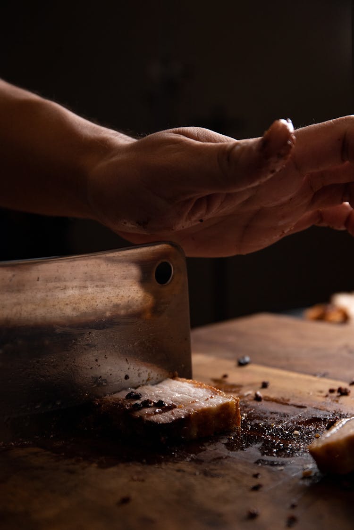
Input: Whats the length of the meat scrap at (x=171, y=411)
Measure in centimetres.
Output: about 8.5 cm
